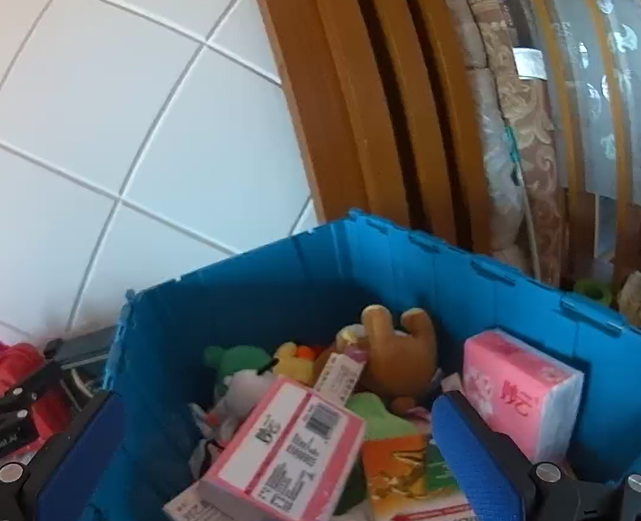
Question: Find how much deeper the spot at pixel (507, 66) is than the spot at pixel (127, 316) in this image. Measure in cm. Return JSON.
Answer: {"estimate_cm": 43.6}

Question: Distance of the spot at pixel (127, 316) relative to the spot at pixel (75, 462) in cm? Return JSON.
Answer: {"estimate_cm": 41.2}

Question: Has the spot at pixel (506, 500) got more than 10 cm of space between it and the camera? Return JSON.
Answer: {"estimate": false}

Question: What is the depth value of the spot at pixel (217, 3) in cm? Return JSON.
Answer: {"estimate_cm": 70.8}

